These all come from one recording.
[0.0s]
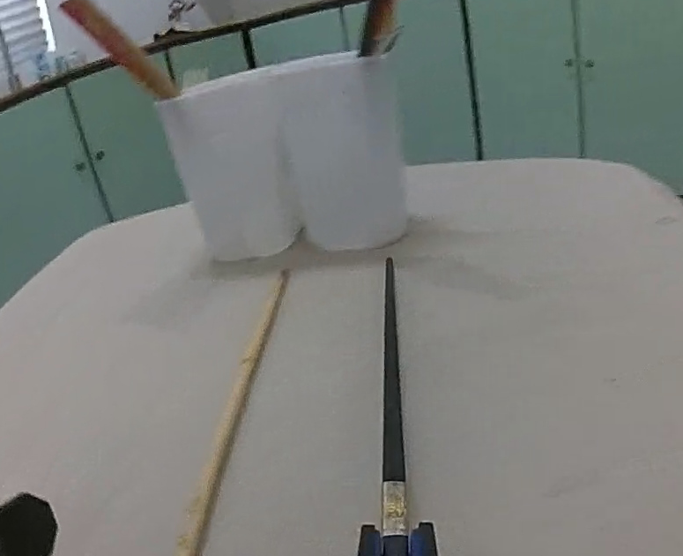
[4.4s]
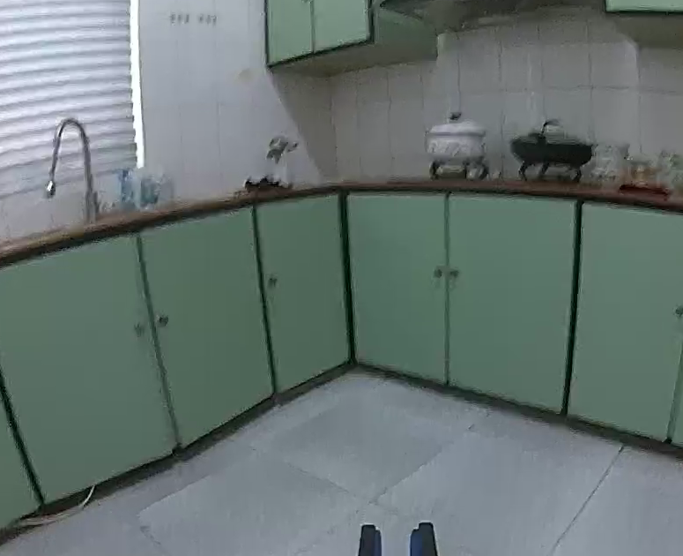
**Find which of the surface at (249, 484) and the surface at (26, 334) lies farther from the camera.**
surface at (249, 484)

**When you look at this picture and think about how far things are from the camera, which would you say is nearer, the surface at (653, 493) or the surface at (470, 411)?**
surface at (653, 493)

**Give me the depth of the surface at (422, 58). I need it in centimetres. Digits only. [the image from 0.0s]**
179.2

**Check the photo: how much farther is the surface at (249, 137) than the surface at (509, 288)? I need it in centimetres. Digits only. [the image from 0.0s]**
5.5

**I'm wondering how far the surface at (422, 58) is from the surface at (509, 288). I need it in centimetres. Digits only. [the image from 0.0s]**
172.5

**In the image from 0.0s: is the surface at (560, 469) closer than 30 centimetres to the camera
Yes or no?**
yes

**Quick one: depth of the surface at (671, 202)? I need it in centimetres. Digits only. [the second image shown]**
128.0

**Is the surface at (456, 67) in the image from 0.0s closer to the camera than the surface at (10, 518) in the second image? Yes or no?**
no

